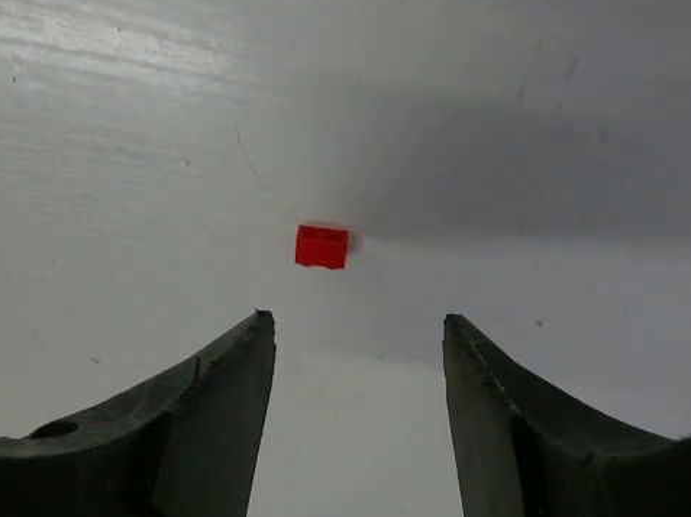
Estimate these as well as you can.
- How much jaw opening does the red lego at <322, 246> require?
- roughly 1.7 cm
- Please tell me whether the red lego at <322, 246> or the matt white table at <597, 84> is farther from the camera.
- The red lego is deeper.
